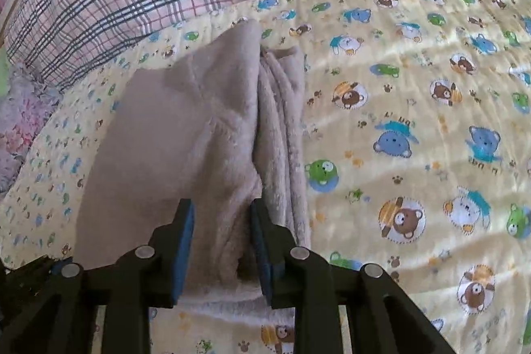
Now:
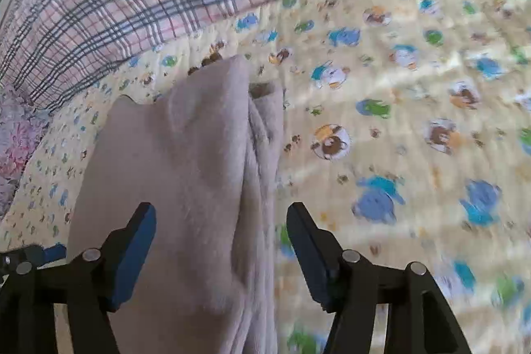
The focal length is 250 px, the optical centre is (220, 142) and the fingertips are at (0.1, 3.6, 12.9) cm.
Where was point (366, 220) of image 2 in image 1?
[387, 155]
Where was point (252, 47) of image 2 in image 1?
[273, 23]
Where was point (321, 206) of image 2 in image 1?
[344, 146]
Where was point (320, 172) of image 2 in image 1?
[341, 120]
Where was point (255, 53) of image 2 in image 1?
[276, 28]
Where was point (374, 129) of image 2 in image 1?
[387, 85]
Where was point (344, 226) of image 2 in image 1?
[368, 161]
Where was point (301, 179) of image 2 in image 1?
[324, 125]
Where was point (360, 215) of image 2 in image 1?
[381, 151]
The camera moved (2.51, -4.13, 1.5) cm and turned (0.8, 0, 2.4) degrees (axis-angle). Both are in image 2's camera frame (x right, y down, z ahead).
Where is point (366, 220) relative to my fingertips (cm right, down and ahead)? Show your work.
Same point in image 1: (387, 155)
Lens distortion: too large to triangulate
Depth by eye ≈ 12.9 cm
Right of the camera ≈ 9.0 cm
Down from the camera ≈ 4.8 cm
From the fingertips = (right, down, depth) − fingertips = (9.0, 4.8, 12.9) − (0.1, 3.6, 12.9) = (8.9, 1.2, 0.0) cm
If I closed now, would that point be between the fingertips? no
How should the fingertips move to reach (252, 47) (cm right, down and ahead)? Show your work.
Same point in image 1: (273, 23)
Lens distortion: too large to triangulate
Depth by eye ≈ 29.7 cm
Right of the camera ≈ 4.1 cm
Down from the camera ≈ -12.0 cm
From the fingertips = (right, down, depth) − fingertips = (4.1, -12.0, 29.7) − (0.1, 3.6, 12.9) = (4.0, -15.6, 16.8) cm
If I closed now, would that point be between the fingertips? no
